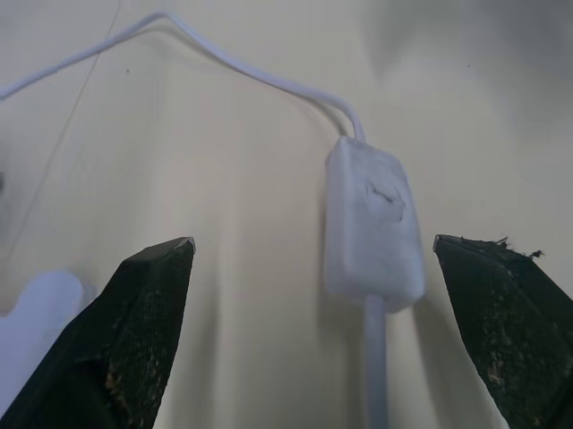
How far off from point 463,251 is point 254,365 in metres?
0.09

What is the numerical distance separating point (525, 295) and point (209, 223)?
5.24 inches

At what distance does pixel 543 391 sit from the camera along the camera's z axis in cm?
6.2

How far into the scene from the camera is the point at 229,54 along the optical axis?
23.3cm

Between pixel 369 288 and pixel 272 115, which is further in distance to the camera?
pixel 272 115

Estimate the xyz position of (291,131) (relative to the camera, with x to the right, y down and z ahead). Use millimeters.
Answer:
(3, -44, 186)

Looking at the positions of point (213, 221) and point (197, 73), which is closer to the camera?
point (213, 221)

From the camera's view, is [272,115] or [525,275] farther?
[272,115]

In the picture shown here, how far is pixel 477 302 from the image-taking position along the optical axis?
0.08m

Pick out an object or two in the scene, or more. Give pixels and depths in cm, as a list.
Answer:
- switch [374, 218]: 10.4 cm

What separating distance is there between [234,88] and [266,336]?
150mm

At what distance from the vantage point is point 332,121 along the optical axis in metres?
0.18

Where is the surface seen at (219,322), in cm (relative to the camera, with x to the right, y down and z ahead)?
(-2.7, 4.3, 14.3)

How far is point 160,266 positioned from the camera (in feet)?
0.26

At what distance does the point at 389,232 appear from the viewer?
10.3 centimetres

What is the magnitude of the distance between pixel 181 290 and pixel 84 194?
154 millimetres

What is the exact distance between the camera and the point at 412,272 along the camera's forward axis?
9.9cm

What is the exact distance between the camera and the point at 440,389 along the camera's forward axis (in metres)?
0.11
